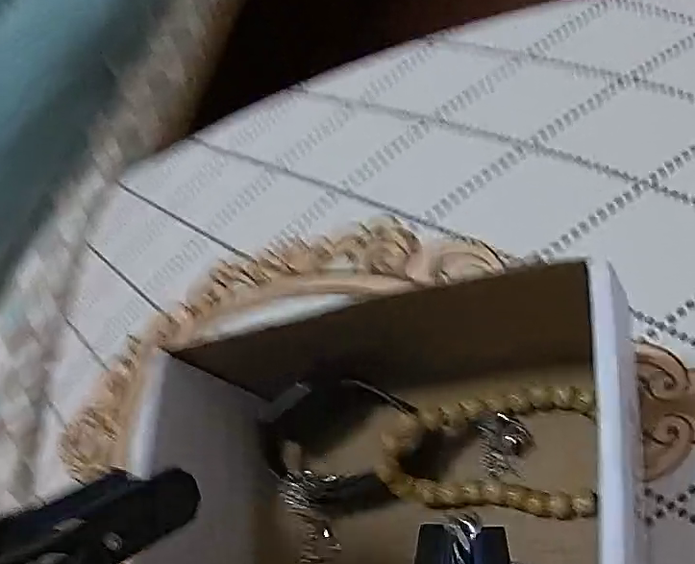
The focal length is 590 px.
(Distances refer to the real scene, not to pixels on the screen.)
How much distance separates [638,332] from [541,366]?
0.040 metres

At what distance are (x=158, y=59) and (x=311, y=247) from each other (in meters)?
0.461

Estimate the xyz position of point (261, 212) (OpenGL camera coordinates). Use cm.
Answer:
(-5.3, 4.3, -35.9)

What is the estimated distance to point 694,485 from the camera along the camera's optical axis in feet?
0.547

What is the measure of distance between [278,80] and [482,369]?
1215mm

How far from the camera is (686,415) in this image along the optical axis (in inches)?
7.04

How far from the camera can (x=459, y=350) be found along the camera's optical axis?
0.681 feet

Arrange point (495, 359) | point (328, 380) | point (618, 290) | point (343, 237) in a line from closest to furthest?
point (618, 290) → point (495, 359) → point (328, 380) → point (343, 237)

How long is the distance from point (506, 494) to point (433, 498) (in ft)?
0.090

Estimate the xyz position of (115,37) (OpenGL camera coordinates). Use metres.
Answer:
(-0.264, 0.277, -0.587)

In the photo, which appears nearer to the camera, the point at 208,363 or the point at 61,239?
the point at 208,363

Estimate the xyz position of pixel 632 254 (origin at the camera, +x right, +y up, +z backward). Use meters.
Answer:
(0.112, 0.014, -0.219)

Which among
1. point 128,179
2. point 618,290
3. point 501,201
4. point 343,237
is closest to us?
point 618,290

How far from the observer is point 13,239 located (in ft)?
1.697

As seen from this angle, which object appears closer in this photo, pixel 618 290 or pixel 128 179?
pixel 618 290

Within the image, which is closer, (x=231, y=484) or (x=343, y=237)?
(x=231, y=484)

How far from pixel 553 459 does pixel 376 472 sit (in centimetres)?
6.5

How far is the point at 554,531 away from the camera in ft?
0.606

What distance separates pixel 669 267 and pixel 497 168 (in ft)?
0.324

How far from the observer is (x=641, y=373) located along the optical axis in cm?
19.6

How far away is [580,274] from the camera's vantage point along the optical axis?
158 mm

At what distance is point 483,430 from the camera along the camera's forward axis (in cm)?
21.5

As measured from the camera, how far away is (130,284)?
416mm
